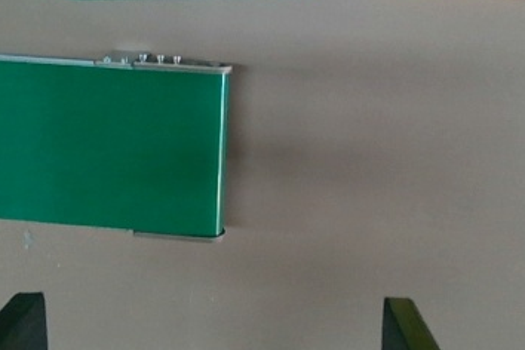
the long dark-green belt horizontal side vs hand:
left
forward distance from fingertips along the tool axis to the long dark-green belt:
13.5 inches
